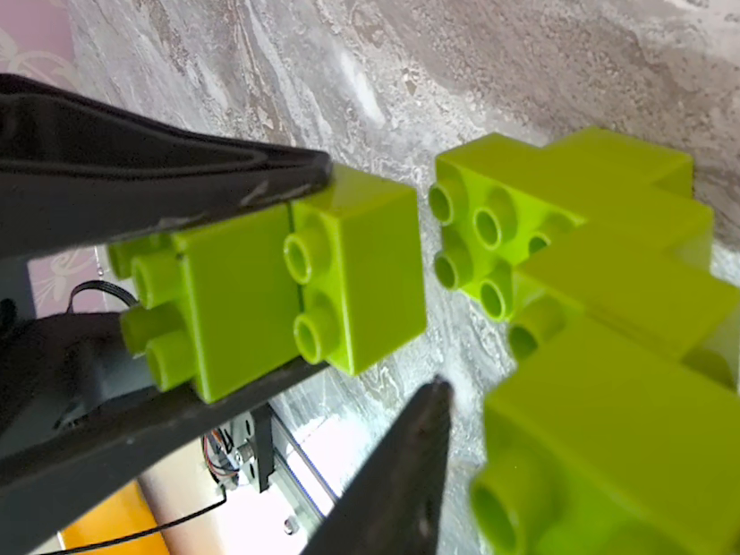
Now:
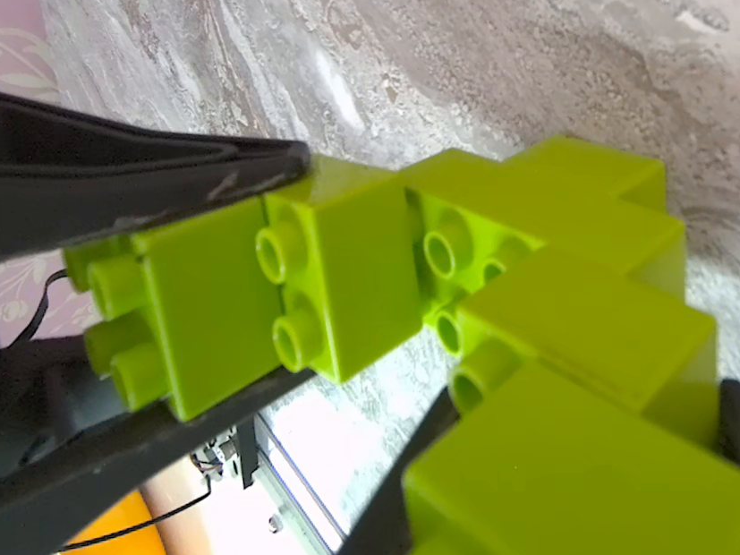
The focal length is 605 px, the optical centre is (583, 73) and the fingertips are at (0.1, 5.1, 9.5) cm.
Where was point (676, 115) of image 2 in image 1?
[666, 86]
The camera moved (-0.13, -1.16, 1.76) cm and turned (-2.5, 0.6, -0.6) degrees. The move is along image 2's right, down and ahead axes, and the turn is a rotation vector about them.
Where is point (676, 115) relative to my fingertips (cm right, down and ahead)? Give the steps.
Match in image 1: (666, 86)
Lens distortion: small
With the camera's turn undone = (666, 86) rotated by (2.5, -0.6, 0.6) degrees = (660, 60)
Shift in y = 60 − 115 = -55 px
Pixels from centre = 60 − 73 = -13 px
Depth = (focal length × move down − pixels from centre × move ahead) ÷ shift = (605 × (-1.16) − (-13) × 1.76) ÷ (-55) = (-701.8 − (-22.88)) ÷ (-55) = -678.92 ÷ (-55) = 12.3 cm
Right of the camera = (x − centre x) × depth ÷ focal length = (676 − 583) × 12.3 ÷ 605 = 1.9 cm
Down from the camera = (y − centre y) × depth ÷ focal length = (115 − 73) × 12.3 ÷ 605 = 0.9 cm
From the fingertips = (right, down, depth) − fingertips = (1.9, 0.9, 12.3) − (0.1, 5.1, 9.5) = (1.8, -4.2, 2.8) cm
If I closed now, would that point be between the fingertips? no
